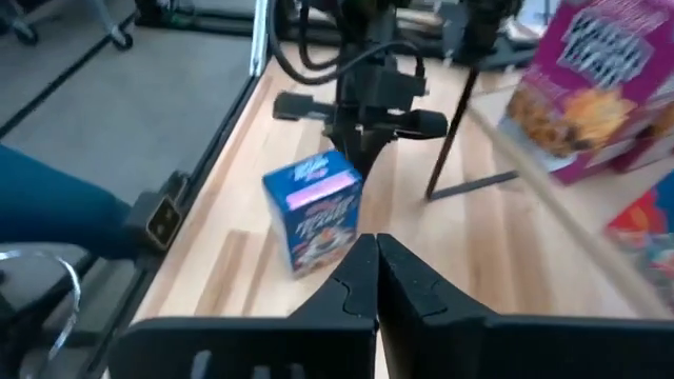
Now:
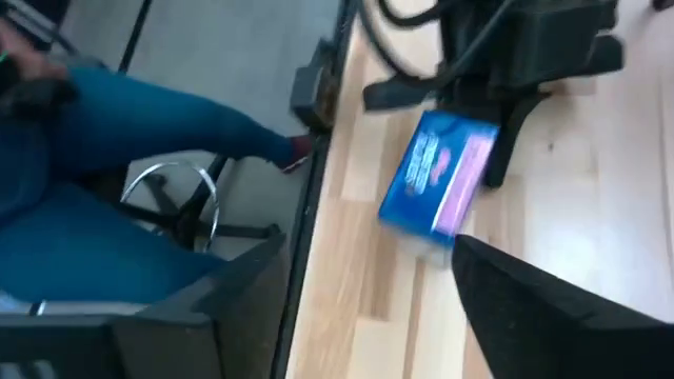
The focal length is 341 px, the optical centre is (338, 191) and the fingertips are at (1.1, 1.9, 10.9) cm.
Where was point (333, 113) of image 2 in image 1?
[170, 238]
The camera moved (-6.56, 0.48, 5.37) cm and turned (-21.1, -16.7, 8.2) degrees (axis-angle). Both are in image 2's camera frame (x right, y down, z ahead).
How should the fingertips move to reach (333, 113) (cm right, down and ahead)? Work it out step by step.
Same point in image 1: (170, 238)
Lens distortion: small
With the camera's turn undone = (170, 238) rotated by (21.1, 16.7, -8.2) degrees = (279, 127)
Disparity in x = 279 - 333 = -54 px
Pixels from centre = 279 - 338 = -59 px
Depth = (focal length * move right - pixels from centre * move ahead) / disparity = (341 * (-6.56) - (-59) * 5.37) / (-54) = (-2236.96 - (-316.83)) / (-54) = -1920.13 / (-54) = 35.6 cm
Right of the camera = (x - centre x) * depth / focal length = (333 - 338) * 35.6 / 341 = -0.5 cm
Down from the camera = (y - centre y) * depth / focal length = (113 - 191) * 35.6 / 341 = -8.1 cm
From the fingertips = (right, down, depth) - fingertips = (-0.5, -8.1, 35.6) - (1.1, 1.9, 10.9) = (-1.6, -10.0, 24.7) cm
Between the fingers? no
